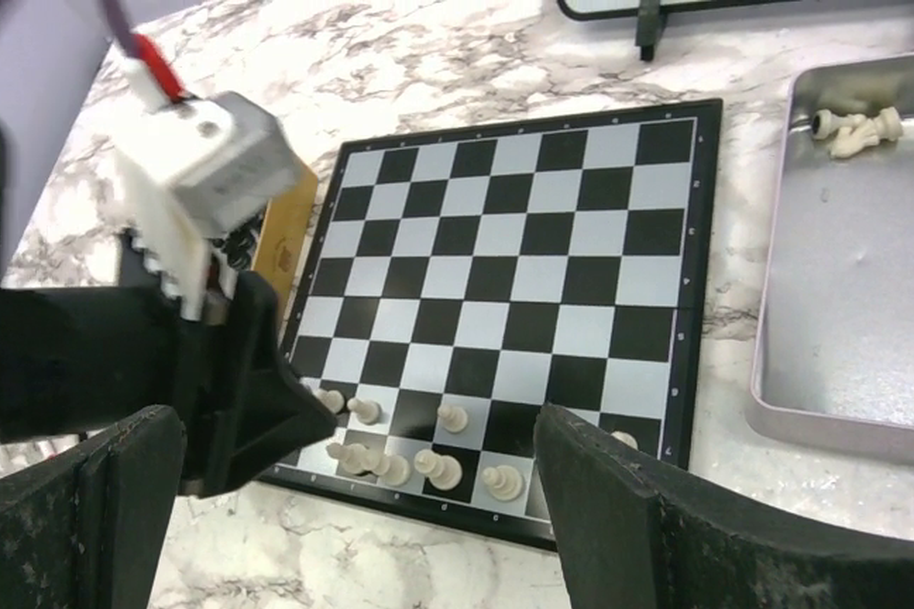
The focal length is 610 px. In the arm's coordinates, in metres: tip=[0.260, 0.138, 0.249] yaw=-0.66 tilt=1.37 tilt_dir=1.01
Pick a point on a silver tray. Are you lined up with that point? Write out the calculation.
Silver tray: pixel (861, 365)
Where the gripper would land if lowered vertically: (565, 549)
Gap right in the picture ≈ 0.157 m
Gap up in the picture ≈ 0.073 m
Picture right, in the arm's axes = (cos(yaw), sin(yaw)) = (cos(-0.66), sin(-0.66)) = (0.790, -0.613)
Picture up, in the arm's axes = (-sin(yaw), cos(yaw)) = (0.613, 0.790)
Move = gap right * picture right + gap up * picture up = 0.157 * (0.790, -0.613) + 0.073 * (0.613, 0.790) = (0.169, -0.039) m
New position = tip + move = (0.260, 0.138) + (0.169, -0.039) = (0.429, 0.099) m
Distance to move = sqrt(0.169^2 + (-0.039)^2) = 0.173 m
Lined up (within 0.02 m)? 0.173 >= 0.02, so no
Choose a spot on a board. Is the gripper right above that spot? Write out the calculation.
Board: pixel (504, 282)
Where the gripper would land if lowered vertically: (565, 549)
Gap right in the picture ≈ -0.010 m
Gap up in the picture ≈ 0.162 m
Picture right, in the arm's axes = (cos(yaw), sin(yaw)) = (cos(-0.66), sin(-0.66)) = (0.790, -0.613)
Picture up, in the arm's axes = (-sin(yaw), cos(yaw)) = (0.613, 0.790)
Move = gap right * picture right + gap up * picture up = -0.010 * (0.790, -0.613) + 0.162 * (0.613, 0.790) = (0.091, 0.134) m
New position = tip + move = (0.260, 0.138) + (0.091, 0.134) = (0.351, 0.272) m
Distance to move = sqrt(0.091^2 + 0.134^2) = 0.162 m
Lined up (within 0.02 m)? 0.162 >= 0.02, so no
